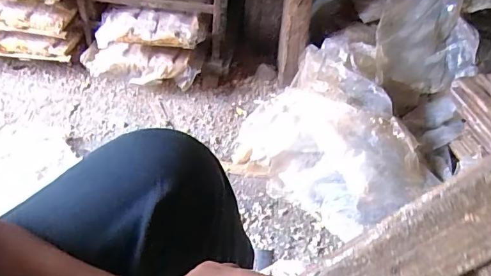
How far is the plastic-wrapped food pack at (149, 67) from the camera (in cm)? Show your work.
Edges: (80, 59), (201, 70)
Physical span ≈ 31.7 cm
Apparent span = √((201 - 80)² + (70 - 59)²) = 121 px
Focal length ≈ 450 px
Distance from the camera = focal length · physical span / apparent span = 450 · 31.7 / 121 = 117.9 cm
